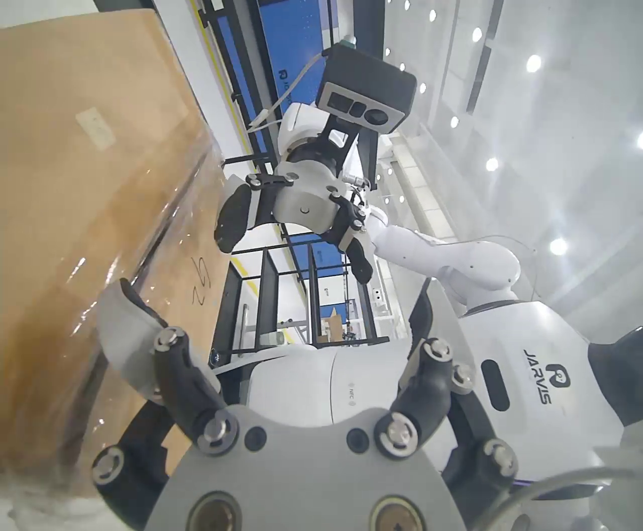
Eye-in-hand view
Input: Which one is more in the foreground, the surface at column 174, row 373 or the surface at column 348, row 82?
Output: The surface at column 174, row 373
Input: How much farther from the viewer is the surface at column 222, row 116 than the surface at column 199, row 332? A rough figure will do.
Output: 2132 mm
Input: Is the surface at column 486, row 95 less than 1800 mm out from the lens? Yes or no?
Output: No
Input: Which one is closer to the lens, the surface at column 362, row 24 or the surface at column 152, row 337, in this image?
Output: The surface at column 152, row 337
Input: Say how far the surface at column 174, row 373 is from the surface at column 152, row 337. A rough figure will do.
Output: 17 mm
